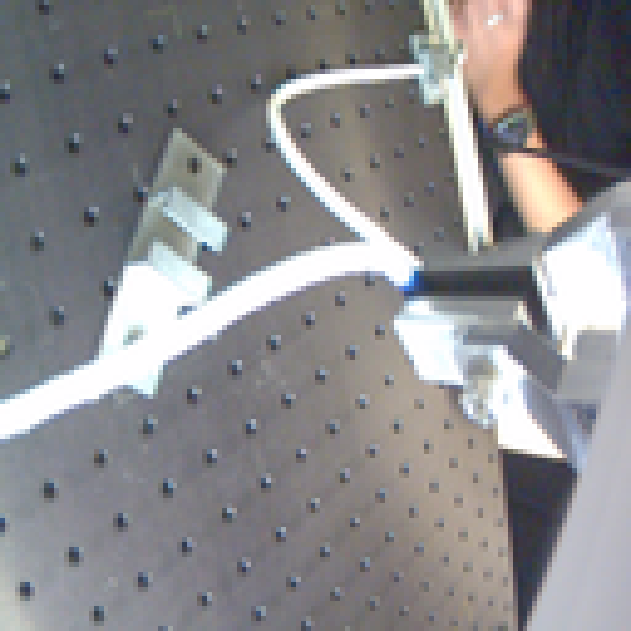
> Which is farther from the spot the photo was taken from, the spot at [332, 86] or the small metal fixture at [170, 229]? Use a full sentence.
Of the spot at [332, 86] and the small metal fixture at [170, 229], the more remote from the camera is the spot at [332, 86].
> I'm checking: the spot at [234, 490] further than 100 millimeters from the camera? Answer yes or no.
yes
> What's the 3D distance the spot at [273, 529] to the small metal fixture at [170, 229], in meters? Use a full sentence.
The estimated distance from the small metal fixture at [170, 229] to the spot at [273, 529] is 0.128 meters.
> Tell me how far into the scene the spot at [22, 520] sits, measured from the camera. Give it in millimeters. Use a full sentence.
Relative to the camera, the spot at [22, 520] sits at a depth of 184 millimeters.
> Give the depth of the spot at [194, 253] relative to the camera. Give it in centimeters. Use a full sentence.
Relative to the camera, the spot at [194, 253] sits at a depth of 23.3 centimeters.
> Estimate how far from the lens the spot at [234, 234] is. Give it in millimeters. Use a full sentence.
The camera is separated from the spot at [234, 234] by 248 millimeters.
